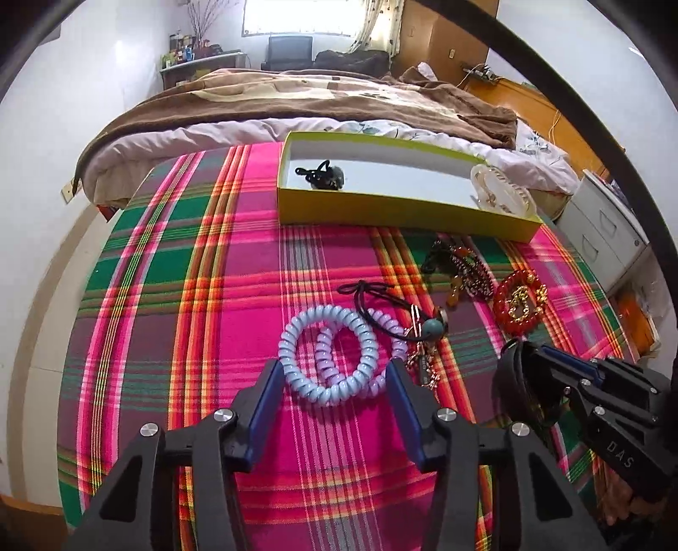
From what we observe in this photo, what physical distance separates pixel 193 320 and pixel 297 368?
75 mm

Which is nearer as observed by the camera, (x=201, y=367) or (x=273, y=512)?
(x=273, y=512)

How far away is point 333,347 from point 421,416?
76 millimetres

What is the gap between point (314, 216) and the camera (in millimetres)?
201

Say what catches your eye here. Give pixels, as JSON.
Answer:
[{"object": "blue coil hair tie", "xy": [329, 354]}]

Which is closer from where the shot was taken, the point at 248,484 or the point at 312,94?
the point at 248,484

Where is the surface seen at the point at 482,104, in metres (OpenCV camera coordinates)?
(0.842, -1.102, 1.014)

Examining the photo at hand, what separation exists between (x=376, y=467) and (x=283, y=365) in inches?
2.78

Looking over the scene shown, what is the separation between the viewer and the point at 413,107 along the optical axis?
819 mm

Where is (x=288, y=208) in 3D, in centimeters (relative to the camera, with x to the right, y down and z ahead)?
(-3.7, -6.8, 19.2)

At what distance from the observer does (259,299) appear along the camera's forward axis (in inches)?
6.32

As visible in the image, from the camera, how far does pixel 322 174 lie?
8.37 inches

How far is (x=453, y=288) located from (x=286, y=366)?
12.9 centimetres

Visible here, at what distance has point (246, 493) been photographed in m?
0.09

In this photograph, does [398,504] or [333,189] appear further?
[333,189]

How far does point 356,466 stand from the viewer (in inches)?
4.26

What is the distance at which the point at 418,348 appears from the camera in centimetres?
14.4

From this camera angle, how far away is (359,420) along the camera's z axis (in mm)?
123
